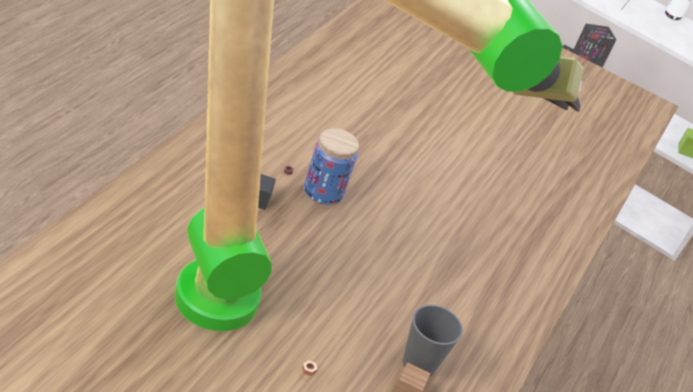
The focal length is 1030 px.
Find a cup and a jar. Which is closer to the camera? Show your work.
Cup: at (435, 330), depth ≈ 161.2 cm
Jar: at (331, 167), depth ≈ 178.6 cm
Comparison: 161.2 < 178.6
Closer to the camera: cup
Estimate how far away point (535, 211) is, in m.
1.991
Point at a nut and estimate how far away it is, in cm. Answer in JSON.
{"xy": [307, 370], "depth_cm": 154.1}
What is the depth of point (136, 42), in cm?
338.9
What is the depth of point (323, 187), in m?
1.817
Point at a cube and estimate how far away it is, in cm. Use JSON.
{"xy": [412, 380], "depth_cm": 154.1}
